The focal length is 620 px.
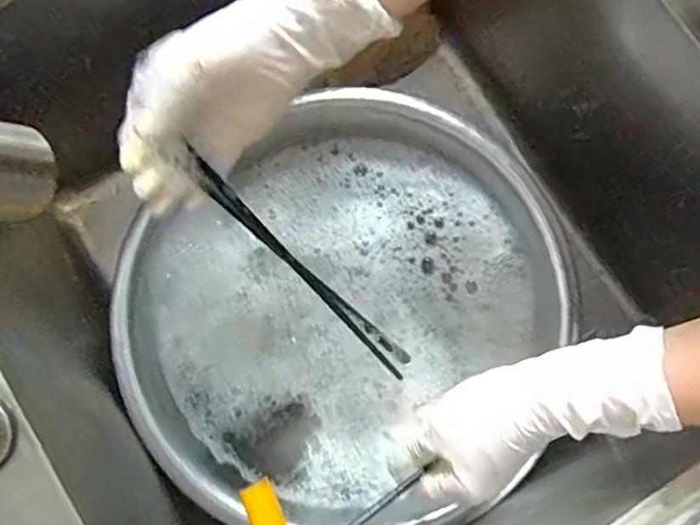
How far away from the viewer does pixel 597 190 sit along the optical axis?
2.021 ft

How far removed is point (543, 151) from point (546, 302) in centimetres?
16.5

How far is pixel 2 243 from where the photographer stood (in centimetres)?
58.6

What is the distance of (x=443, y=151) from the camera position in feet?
1.897

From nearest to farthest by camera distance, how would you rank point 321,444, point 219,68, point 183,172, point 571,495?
point 219,68 → point 183,172 → point 571,495 → point 321,444

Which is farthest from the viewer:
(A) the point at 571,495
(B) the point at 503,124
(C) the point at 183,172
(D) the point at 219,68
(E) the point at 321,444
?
(B) the point at 503,124

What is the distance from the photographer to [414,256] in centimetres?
57.2

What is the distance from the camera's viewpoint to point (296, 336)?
1.842 feet

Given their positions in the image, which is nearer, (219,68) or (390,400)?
(219,68)

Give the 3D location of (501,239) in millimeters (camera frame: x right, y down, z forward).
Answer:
(139, -21, 567)

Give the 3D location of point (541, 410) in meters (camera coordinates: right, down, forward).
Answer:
(0.106, 0.082, 0.342)

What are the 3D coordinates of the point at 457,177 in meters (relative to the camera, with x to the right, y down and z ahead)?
(0.099, -0.078, 0.571)

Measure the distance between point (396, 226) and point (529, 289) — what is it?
134 millimetres

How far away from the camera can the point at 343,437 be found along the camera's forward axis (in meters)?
0.546

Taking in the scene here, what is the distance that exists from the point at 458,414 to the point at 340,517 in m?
0.223

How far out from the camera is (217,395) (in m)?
0.558

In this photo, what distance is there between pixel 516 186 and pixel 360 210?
0.146 m

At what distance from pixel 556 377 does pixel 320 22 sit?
0.245 meters

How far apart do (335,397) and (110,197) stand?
0.312m

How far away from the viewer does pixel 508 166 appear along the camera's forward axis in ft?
1.861

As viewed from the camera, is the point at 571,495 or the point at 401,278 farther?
the point at 401,278

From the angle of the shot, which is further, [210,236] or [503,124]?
[503,124]

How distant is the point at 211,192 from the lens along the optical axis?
0.409 m
